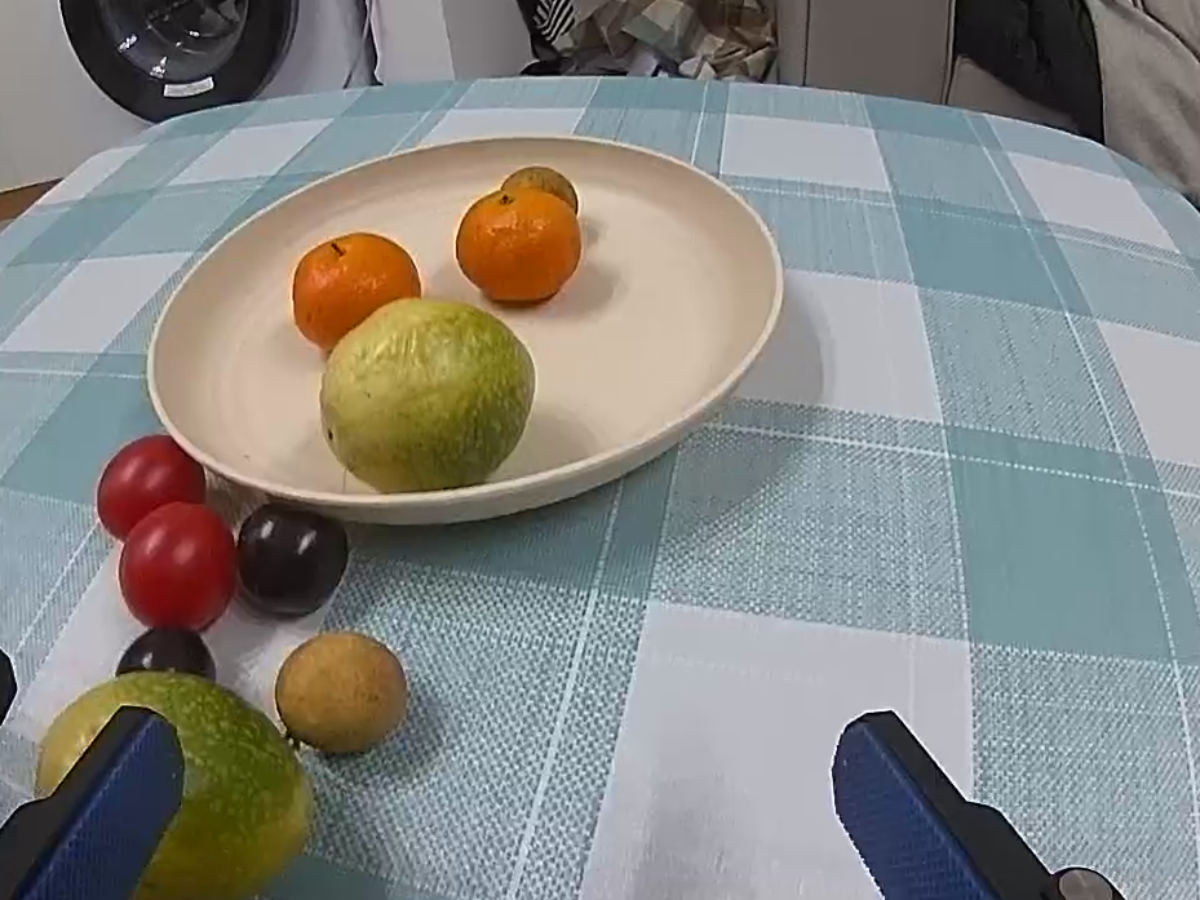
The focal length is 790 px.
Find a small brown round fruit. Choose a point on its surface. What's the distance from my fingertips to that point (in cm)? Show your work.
Where the fingertips would meet: at (514, 720), depth ≈ 12.9 cm
Small brown round fruit: at (339, 683), depth ≈ 14.5 cm
Ahead = object depth - fingertip depth = 14.5 - 12.9 = 1.6 cm
Right of the fingertips ≈ -3.3 cm
Down from the fingertips ≈ -0.2 cm
Total distance = √(ahead² + right² + down²) = √(1.6² + (-3.3)² + (-0.2)²) = 3.7 cm
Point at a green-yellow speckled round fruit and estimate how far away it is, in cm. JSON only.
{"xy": [246, 812], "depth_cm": 11.7}
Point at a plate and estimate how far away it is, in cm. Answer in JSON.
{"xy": [668, 310], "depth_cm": 23.8}
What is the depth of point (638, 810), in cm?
14.1
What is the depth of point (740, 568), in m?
0.17
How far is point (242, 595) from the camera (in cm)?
18.6
